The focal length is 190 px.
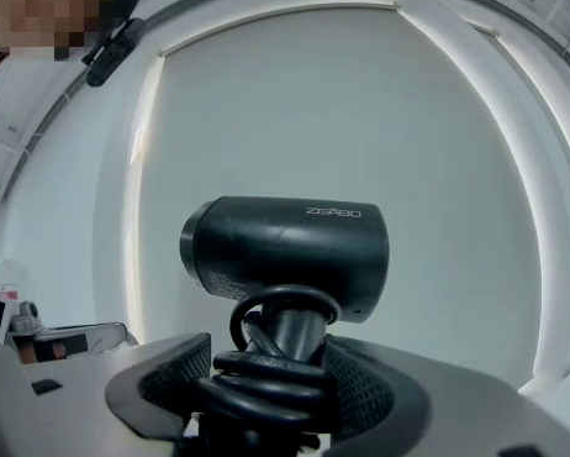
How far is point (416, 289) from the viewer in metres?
0.45

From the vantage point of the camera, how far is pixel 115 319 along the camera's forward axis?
1.555ft

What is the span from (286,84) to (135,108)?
2.461 feet

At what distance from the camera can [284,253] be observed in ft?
0.37

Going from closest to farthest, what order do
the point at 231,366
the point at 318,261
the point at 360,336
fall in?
the point at 231,366 → the point at 318,261 → the point at 360,336

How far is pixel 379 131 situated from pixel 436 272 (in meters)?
0.46

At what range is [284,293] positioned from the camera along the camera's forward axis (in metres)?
0.10

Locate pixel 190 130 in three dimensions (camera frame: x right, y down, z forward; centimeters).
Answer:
(-37.8, -41.2, 66.7)

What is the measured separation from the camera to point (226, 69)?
28.93 inches

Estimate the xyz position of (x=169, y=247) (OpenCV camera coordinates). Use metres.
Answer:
(-0.389, 0.061, 0.557)

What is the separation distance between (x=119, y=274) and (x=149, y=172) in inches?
17.04

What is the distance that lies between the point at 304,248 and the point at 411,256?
49.3 centimetres

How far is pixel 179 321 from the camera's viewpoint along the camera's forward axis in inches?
19.36

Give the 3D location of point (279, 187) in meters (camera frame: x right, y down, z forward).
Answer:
(-0.016, -0.124, 0.554)

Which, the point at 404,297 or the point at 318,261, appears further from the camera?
the point at 404,297

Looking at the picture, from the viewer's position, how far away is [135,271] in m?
0.56

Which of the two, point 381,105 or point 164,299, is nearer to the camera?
point 164,299

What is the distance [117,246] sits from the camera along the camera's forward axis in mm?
540

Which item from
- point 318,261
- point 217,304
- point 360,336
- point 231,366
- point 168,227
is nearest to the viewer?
point 231,366

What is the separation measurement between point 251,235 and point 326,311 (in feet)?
0.22

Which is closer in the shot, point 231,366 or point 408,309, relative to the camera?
point 231,366

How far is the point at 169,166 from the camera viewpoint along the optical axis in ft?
2.10

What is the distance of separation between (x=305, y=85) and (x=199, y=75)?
0.57m
